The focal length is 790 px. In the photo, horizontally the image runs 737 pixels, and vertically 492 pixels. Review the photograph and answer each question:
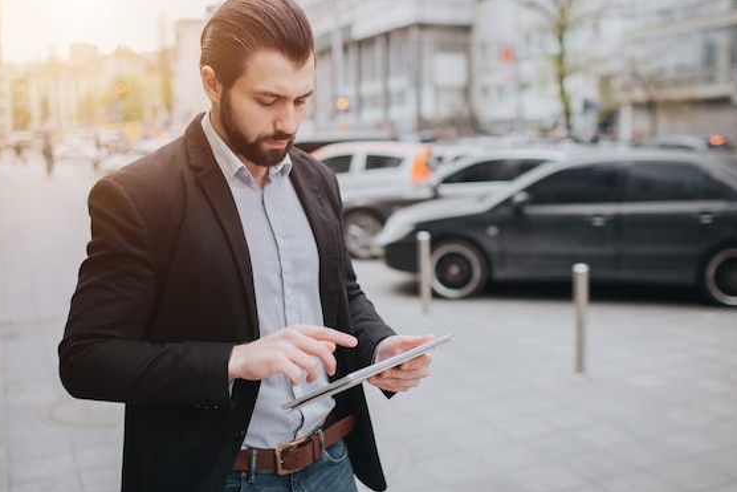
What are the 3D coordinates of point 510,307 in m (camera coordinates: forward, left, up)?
(9.15, -1.65, -0.71)

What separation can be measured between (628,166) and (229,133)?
7.95 meters

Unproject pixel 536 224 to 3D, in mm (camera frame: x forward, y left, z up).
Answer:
(9228, -1958, 247)

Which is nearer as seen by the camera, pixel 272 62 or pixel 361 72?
pixel 272 62

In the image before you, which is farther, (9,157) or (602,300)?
(602,300)

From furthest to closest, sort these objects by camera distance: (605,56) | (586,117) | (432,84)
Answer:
(432,84) → (586,117) → (605,56)

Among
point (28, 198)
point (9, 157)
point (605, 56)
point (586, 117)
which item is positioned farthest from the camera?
point (586, 117)

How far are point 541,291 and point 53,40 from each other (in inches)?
307

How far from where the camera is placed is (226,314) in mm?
1764

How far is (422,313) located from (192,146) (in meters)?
7.13

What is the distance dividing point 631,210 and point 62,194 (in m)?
6.12

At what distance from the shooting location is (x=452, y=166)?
40.4 feet

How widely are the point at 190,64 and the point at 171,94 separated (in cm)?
41

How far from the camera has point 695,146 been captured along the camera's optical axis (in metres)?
25.3

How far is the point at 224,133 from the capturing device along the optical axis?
73.5 inches

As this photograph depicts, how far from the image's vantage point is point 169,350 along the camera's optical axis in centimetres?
165

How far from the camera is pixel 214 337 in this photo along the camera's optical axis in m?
1.77

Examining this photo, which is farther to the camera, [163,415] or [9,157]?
[9,157]

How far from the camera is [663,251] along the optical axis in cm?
883

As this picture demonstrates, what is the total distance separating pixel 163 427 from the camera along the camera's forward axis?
1801 millimetres

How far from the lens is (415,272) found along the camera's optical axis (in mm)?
9708

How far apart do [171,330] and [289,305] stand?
287 mm

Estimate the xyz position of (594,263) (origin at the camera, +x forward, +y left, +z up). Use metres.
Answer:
(9.10, -2.61, -0.20)
